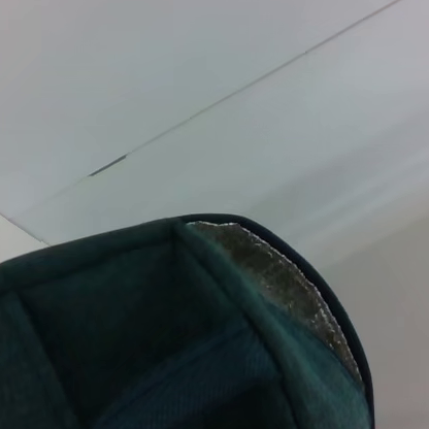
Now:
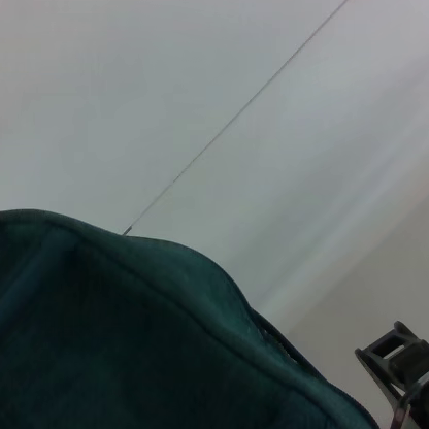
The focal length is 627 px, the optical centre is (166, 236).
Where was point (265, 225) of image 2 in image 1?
[260, 199]
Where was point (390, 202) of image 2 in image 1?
[381, 216]
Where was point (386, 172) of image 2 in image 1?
[391, 184]
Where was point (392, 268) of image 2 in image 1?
[359, 282]
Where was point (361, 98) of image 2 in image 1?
[403, 97]
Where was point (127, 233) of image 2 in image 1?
[120, 160]
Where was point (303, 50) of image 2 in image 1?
[373, 19]
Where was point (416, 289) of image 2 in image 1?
[375, 309]
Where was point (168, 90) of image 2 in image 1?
[222, 9]
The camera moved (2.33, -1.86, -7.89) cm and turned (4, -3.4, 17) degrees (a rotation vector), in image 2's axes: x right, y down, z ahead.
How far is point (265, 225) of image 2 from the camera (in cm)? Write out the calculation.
In image 1: (260, 199)
Lens distortion: small
Corrected for the turn = (260, 199) rotated by (-4, 3.4, -17) degrees = (289, 210)
Disparity in x = 289 - 265 = 24 px
Pixels from centre = 289 - 166 = 123 px
Depth = (focal length * move right - pixels from centre * move ahead) / disparity = (627 * 2.33 - 123 * (-7.89)) / 24 = (1460.91 - (-970.47)) / 24 = 2431.38 / 24 = 101.3 cm
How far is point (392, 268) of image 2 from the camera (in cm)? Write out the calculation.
In image 1: (359, 282)
Lens distortion: small
Corrected for the turn = (359, 282) rotated by (-4, 3.4, -17) degrees = (413, 261)
Disparity in x = 413 - 392 = 21 px
Pixels from centre = 413 - 166 = 247 px
Depth = (focal length * move right - pixels from centre * move ahead) / disparity = (627 * 2.33 - 247 * (-7.89)) / 21 = (1460.91 - (-1948.83)) / 21 = 3409.74 / 21 = 162.4 cm
